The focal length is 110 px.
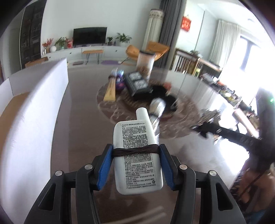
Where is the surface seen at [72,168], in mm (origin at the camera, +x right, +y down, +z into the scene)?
(-105, 83, 144)

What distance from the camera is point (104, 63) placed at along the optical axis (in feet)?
7.18

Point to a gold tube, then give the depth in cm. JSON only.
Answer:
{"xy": [110, 91], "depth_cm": 30.1}

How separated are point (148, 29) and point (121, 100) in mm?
3027

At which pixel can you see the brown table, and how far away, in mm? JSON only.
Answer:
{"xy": [82, 120], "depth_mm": 224}

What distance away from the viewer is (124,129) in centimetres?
12.9

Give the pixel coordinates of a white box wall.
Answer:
(34, 120)

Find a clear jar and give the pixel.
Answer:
[145, 63]

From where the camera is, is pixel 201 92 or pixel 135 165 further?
pixel 201 92

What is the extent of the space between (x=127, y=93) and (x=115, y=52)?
8.979 ft

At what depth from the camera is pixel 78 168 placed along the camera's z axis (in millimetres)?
148

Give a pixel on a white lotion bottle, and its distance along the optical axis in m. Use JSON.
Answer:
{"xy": [137, 155], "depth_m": 0.109}

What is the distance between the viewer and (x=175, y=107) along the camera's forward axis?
0.28 m

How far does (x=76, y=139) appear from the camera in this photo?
18.7 cm

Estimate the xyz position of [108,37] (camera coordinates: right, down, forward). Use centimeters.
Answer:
(-69.6, -221.0, 216.1)

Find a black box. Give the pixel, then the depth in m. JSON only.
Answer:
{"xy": [137, 84], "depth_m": 0.297}

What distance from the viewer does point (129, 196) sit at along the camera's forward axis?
0.13m

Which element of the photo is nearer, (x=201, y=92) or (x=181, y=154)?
(x=181, y=154)

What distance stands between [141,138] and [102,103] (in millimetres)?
201

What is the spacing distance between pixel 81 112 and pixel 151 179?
0.23 meters

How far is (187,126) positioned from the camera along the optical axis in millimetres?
276

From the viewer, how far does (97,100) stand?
28.8 centimetres

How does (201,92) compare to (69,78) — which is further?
(201,92)
